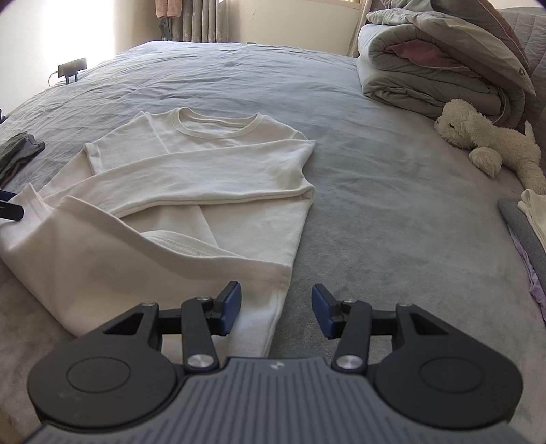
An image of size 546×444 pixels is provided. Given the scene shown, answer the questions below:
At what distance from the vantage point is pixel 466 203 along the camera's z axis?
0.303 metres

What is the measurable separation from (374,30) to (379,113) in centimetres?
47.3

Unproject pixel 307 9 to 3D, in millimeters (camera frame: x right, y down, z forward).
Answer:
(304, -2058, 1739)

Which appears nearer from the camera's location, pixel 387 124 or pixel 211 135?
pixel 211 135

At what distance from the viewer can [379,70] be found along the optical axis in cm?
56.0

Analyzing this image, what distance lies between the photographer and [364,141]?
1.280ft

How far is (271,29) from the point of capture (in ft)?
6.415

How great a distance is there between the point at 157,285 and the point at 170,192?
0.121 meters

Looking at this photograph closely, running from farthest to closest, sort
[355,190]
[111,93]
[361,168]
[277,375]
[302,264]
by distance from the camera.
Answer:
[111,93], [361,168], [355,190], [302,264], [277,375]

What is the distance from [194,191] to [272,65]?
0.770 metres

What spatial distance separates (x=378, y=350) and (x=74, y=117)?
0.737 m

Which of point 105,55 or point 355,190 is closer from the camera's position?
point 355,190

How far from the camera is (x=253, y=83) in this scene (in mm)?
584

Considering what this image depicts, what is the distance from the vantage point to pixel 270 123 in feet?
1.208

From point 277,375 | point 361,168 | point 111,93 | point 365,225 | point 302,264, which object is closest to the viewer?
point 277,375

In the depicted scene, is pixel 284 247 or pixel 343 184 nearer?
pixel 284 247

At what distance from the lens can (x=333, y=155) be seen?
348 millimetres

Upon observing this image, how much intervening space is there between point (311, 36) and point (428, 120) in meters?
2.081

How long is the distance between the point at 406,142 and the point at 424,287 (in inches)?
12.34

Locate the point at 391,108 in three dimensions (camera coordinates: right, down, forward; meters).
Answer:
(0.300, -0.305, 0.554)

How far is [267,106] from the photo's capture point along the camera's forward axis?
1.516ft

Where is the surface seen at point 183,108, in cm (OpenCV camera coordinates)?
(-16.6, -21.2, 40.2)

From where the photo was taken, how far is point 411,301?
19.4cm
